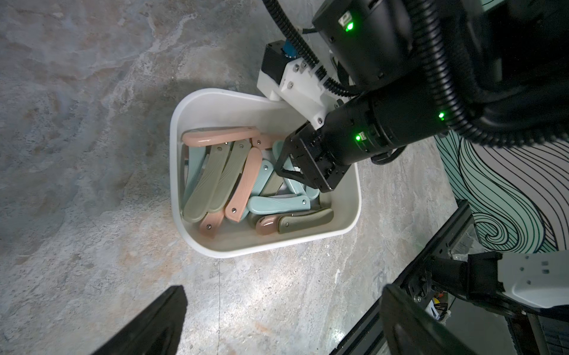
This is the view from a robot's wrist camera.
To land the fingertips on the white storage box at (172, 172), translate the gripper 4 inches to the left, 1 inch up and 4 inches forward.
